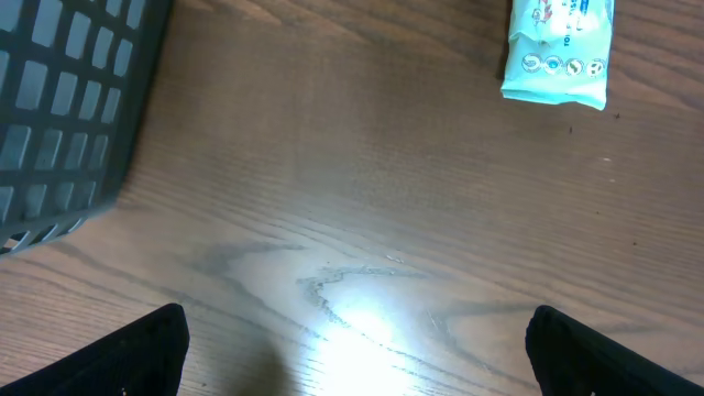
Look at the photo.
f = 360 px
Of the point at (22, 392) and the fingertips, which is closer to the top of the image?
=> the fingertips
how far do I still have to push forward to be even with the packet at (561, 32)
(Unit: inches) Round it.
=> roughly 8 in
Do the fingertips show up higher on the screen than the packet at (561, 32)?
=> no
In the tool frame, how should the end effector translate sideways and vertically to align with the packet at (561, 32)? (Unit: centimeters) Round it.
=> 15 cm to the right / 7 cm up
